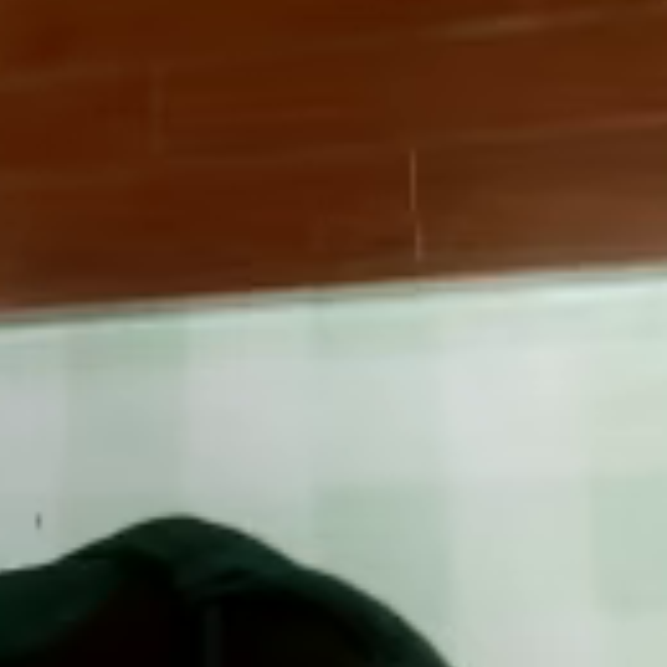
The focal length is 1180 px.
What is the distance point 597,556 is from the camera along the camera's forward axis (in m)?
0.344

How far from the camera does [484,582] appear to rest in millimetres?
342

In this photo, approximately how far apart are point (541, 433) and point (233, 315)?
0.101 m

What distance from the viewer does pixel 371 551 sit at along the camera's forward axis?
1.137ft

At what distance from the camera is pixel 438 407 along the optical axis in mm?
362

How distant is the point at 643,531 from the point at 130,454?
15.1 cm

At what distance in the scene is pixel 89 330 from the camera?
376mm

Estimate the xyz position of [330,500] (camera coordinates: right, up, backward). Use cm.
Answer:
(-0.1, -5.0, -35.3)

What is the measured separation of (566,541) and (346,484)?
6.4 centimetres

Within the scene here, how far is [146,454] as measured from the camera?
14.16 inches

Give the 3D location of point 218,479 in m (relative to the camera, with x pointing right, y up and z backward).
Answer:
(-0.035, -0.045, -0.356)

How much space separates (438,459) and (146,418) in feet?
0.296

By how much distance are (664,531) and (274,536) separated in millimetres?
110

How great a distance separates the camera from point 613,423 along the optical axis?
1.176ft

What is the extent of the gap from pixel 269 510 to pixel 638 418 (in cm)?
11.1

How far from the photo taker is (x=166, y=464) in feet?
1.175

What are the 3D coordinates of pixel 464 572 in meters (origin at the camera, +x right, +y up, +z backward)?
(0.037, -0.069, -0.344)

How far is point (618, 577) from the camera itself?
0.342 metres
